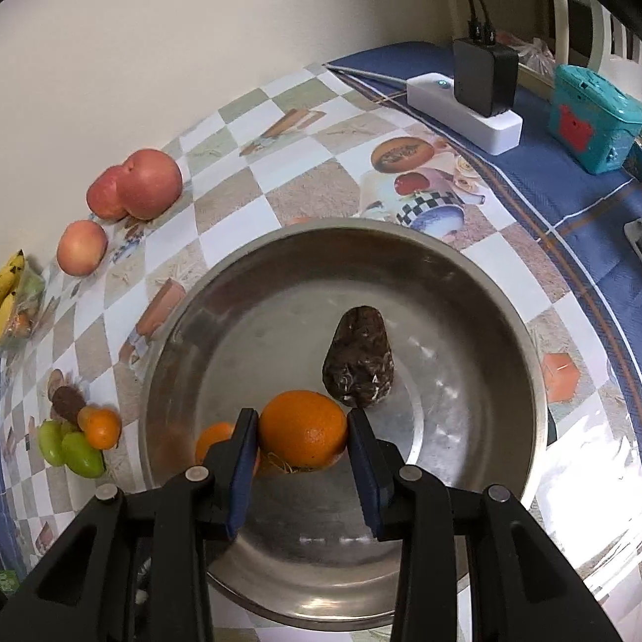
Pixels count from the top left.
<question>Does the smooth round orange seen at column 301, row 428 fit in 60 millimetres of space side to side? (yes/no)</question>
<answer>Yes</answer>
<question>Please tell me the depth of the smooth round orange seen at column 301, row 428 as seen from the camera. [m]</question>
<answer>Maybe 0.104 metres.</answer>
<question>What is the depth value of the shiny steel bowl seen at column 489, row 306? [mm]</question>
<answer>About 128 millimetres from the camera.</answer>
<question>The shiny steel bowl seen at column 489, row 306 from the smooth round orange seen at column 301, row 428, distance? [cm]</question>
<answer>It comes to 10.7 centimetres.</answer>
